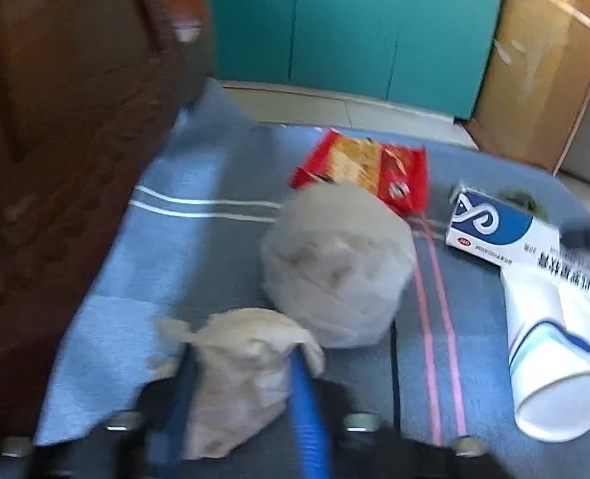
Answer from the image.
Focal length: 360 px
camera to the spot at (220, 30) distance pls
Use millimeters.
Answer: 1245 millimeters.
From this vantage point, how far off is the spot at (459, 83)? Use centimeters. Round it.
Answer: 137 centimeters.
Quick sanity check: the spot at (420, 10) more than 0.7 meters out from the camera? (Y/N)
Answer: Y.
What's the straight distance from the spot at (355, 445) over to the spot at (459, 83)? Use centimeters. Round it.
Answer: 166 centimeters.
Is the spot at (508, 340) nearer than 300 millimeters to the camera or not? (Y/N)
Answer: Y.
